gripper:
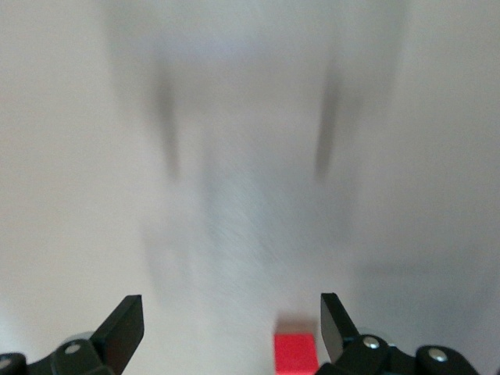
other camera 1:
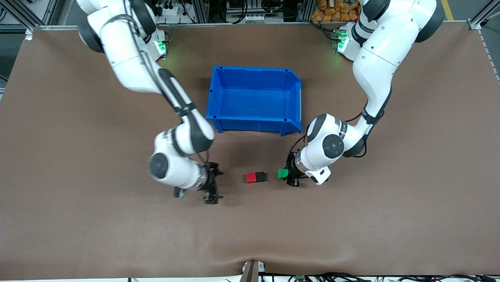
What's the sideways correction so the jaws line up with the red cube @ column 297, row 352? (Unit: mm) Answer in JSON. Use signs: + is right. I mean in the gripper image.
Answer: {"right_mm": 53}
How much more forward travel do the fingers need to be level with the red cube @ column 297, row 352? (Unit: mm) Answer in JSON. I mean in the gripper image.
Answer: {"answer_mm": 100}
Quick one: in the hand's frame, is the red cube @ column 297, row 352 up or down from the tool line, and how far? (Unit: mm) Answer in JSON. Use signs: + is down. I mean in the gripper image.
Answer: {"down_mm": 103}
